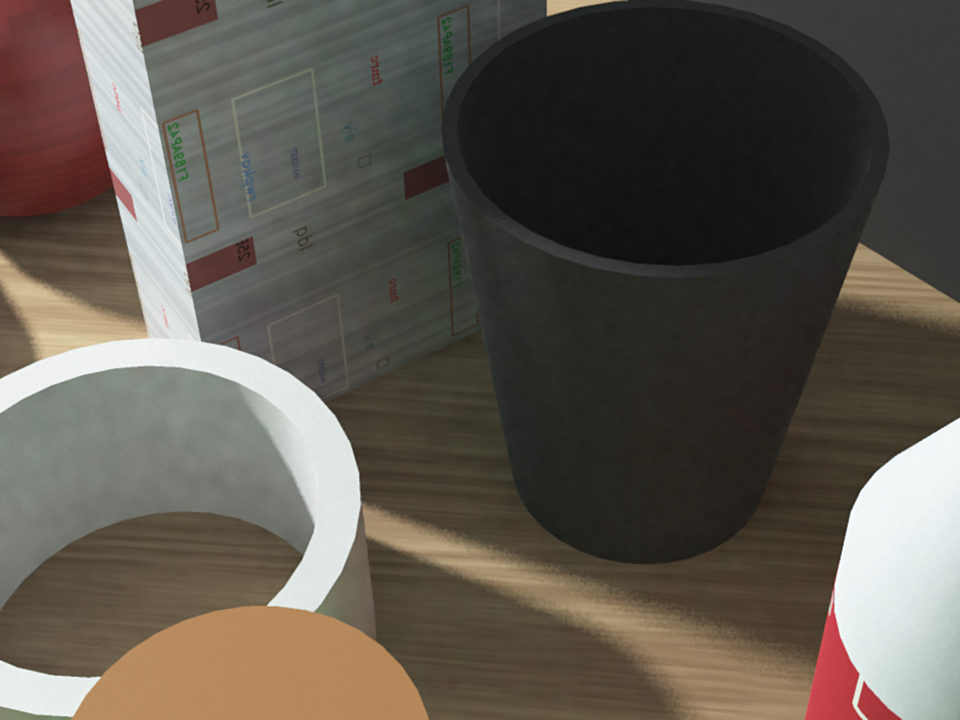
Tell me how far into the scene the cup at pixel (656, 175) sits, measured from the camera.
About 36.8 centimetres
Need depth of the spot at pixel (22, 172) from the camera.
About 41.3 centimetres
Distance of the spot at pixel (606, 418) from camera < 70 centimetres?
Yes
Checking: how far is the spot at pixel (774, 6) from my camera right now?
About 41.7 centimetres
